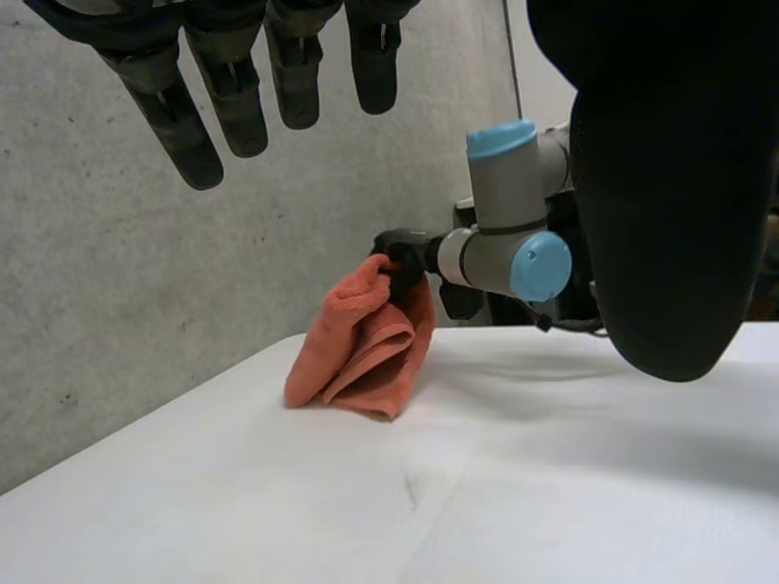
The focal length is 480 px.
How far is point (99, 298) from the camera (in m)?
0.692
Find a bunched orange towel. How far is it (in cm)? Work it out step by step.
Pixel: (359, 346)
Endpoints: (315, 321), (419, 371)
Size in the image = √((419 - 315)² + (371 - 321)²) = 115 px
Actual size ≈ 14.4 cm
Depth = focal length × actual size / size in the image = 480 × 14.4 / 115 = 60.1 cm
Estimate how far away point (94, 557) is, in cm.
41.5
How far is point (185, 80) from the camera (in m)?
0.836
